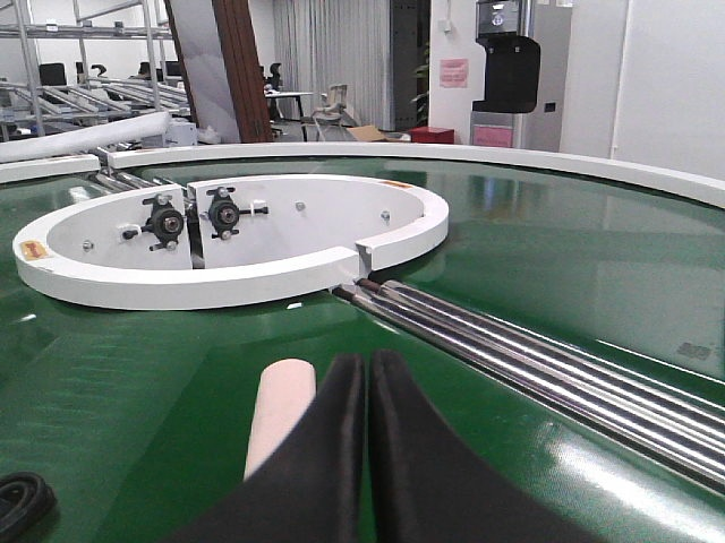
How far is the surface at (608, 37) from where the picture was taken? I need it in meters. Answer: 3.282
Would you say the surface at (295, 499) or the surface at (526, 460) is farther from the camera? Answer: surface at (526, 460)
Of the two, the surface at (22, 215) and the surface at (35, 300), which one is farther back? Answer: surface at (22, 215)
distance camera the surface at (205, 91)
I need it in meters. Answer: 2.216
